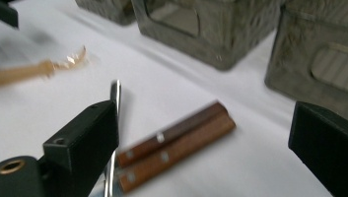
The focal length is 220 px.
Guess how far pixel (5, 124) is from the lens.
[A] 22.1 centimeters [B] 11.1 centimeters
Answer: [A]
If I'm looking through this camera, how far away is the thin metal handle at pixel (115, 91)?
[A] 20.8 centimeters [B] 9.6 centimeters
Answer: [A]
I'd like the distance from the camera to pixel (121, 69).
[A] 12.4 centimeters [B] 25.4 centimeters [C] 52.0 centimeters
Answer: [B]
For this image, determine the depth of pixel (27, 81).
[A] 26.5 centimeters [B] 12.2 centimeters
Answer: [A]
